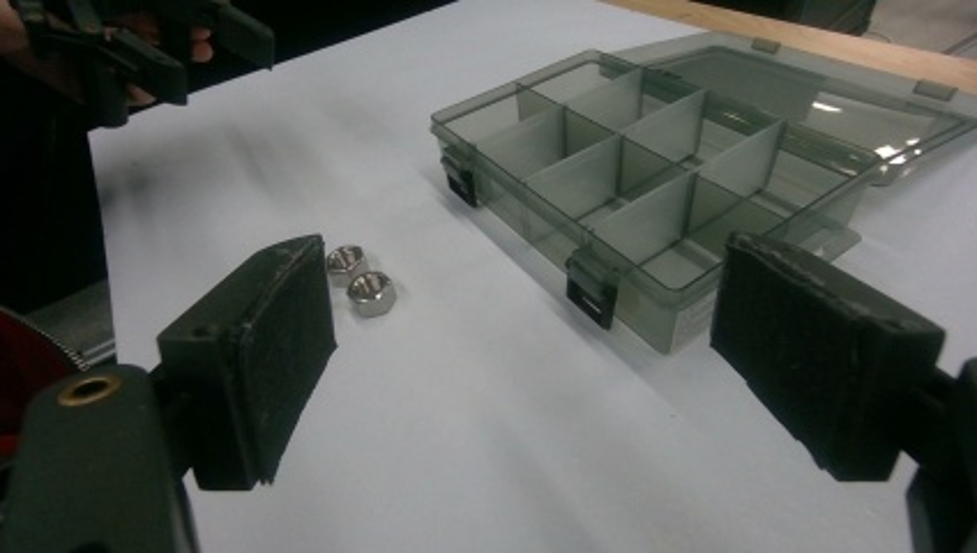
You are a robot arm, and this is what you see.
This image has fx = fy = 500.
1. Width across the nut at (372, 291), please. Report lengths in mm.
21 mm.
